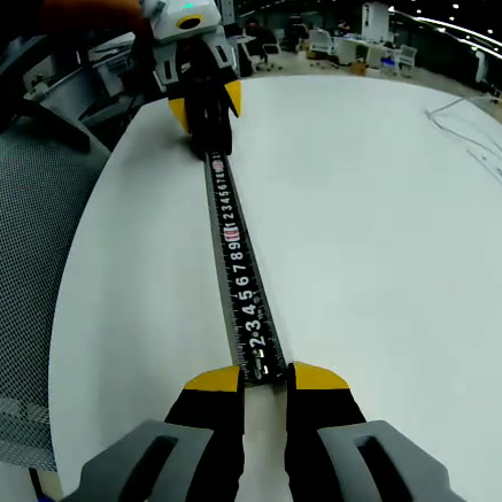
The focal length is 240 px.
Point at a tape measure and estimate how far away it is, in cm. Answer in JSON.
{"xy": [260, 357], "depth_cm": 11.7}
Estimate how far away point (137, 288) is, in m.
0.161
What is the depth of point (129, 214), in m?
0.213
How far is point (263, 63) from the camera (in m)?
2.962
